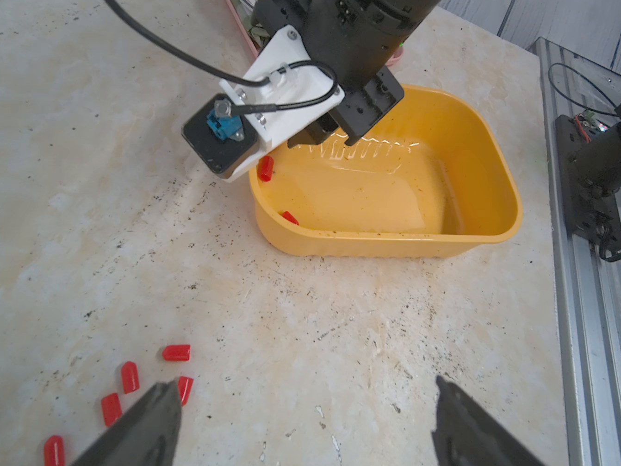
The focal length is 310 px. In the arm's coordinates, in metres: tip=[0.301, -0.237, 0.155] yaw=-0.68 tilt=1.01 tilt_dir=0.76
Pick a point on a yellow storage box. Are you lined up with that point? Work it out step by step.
Yellow storage box: at (465, 170)
Where the gripper would land if it went straight down: (253, 399)
Gap right in the image ≈ 0.207 m
Gap up in the image ≈ 0.197 m
Image right, in the arm's axes = (cos(yaw), sin(yaw)) = (cos(-0.68), sin(-0.68)) = (0.778, -0.629)
Image up, in the arm's axes = (-sin(yaw), cos(yaw)) = (0.629, 0.778)
Move = gap right * image right + gap up * image up = 0.207 * (0.778, -0.629) + 0.197 * (0.629, 0.778) = (0.285, 0.023) m
Goal = tip + move = (0.301, -0.237) + (0.285, 0.023) = (0.586, -0.214) m
Length of the move = sqrt(0.285^2 + 0.023^2) = 0.286 m
Lined up (within 0.02 m)? 0.286 >= 0.02, so no
